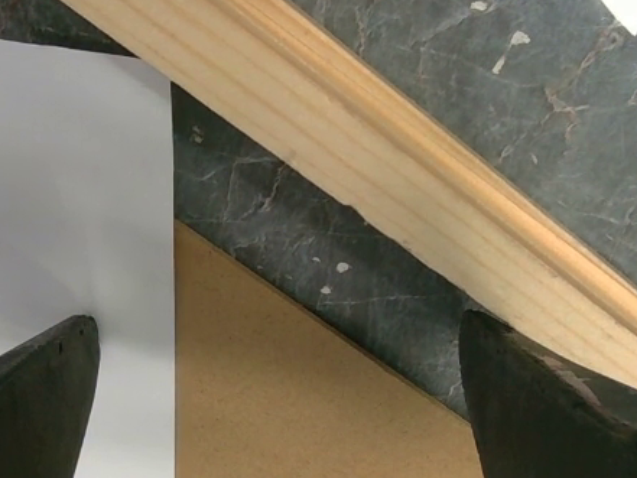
farther one between point [389, 477] and point [435, 185] = point [389, 477]
point [581, 231] distance from point [389, 477] = 9 cm
point [484, 158] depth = 13 cm
depth of point [353, 254] = 15 cm
